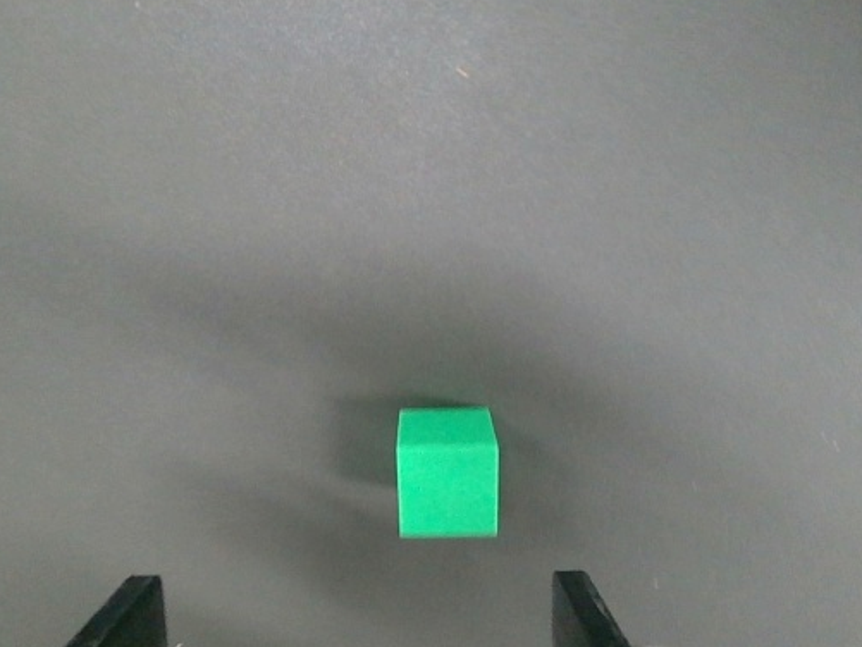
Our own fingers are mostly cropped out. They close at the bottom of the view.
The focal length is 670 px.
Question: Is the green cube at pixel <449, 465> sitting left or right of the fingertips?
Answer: right

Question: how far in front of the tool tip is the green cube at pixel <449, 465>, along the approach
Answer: 6.6 cm

